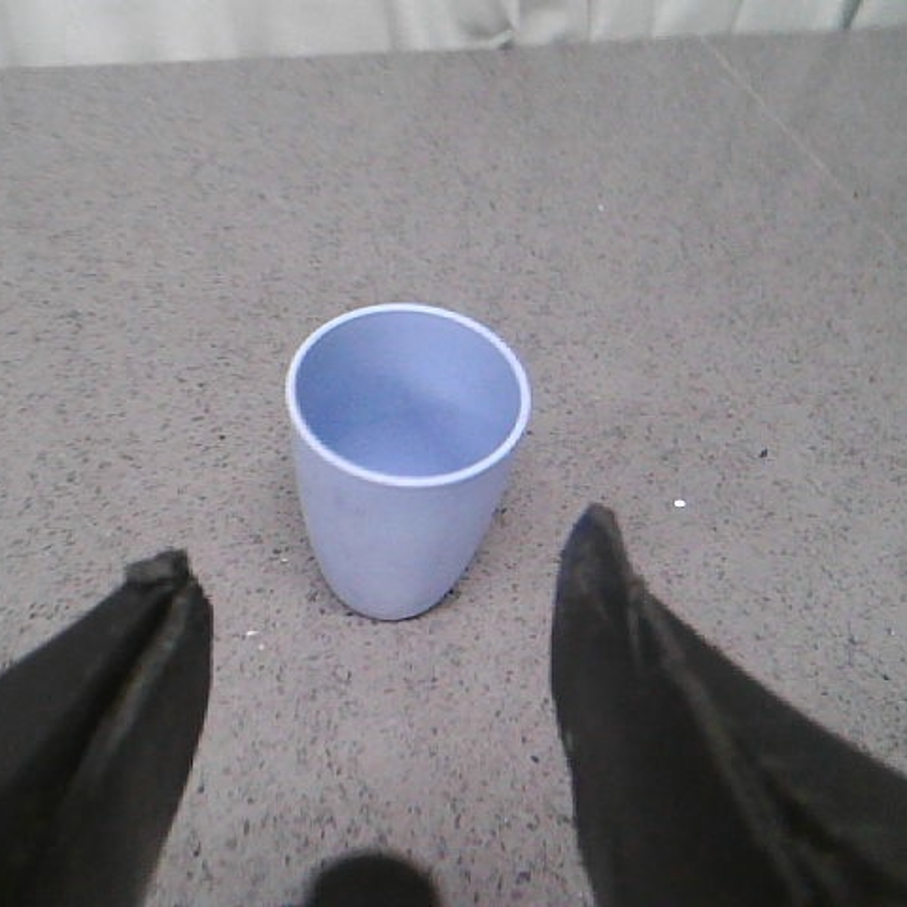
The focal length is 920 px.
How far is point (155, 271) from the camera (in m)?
0.49
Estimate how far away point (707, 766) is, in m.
0.08
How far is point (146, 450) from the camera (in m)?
0.41
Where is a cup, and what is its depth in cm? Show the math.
Location: (405, 395)
Edge pixels: (397, 305), (433, 603)
Span in the image = √((433 − 397)² + (603 − 305)²) = 300 px
True span ≈ 11.2 cm
Depth = focal length × true span ÷ span in the image = 920 × 11.2 ÷ 300 = 34.3 cm
